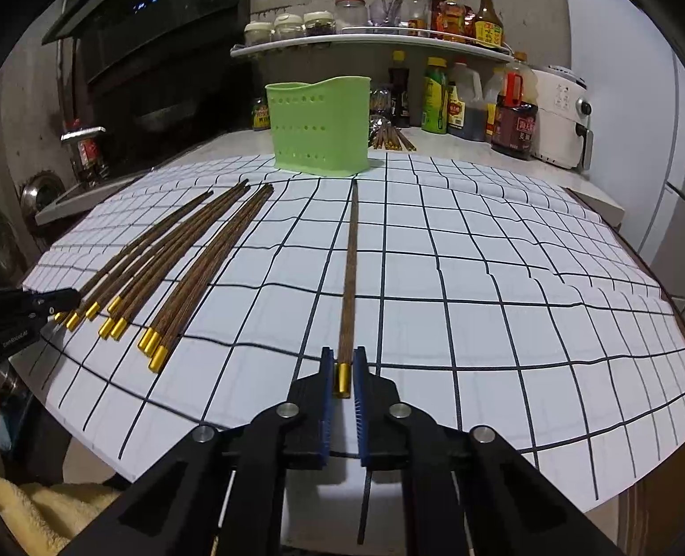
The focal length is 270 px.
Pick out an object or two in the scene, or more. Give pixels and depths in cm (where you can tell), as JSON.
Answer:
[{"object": "green holder", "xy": [318, 124], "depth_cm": 30.5}, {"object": "white cloth", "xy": [493, 297], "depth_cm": 16.1}, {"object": "pale stone countertop", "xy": [471, 153], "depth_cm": 51.0}, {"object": "round table", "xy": [650, 272]}]

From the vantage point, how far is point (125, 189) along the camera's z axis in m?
0.43

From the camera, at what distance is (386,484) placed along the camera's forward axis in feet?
0.28

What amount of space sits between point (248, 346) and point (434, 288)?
0.12 metres

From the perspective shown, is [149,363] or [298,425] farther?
[149,363]

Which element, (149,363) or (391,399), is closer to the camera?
(391,399)

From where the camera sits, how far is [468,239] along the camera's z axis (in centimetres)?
21.7

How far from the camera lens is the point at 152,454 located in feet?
0.28

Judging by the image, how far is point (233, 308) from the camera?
16.1 centimetres

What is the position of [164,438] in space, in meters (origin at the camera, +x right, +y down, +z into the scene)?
(-0.086, 0.076, 0.093)

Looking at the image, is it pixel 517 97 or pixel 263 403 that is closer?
pixel 263 403

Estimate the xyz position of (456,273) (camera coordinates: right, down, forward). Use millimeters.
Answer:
(80, -4, 181)

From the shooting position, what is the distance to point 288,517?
0.07 meters

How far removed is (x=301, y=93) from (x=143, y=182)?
404 millimetres

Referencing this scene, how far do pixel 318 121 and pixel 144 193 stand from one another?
12.52 inches

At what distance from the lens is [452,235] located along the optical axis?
222 millimetres

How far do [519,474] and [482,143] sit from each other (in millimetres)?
820

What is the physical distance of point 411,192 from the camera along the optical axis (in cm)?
29.1
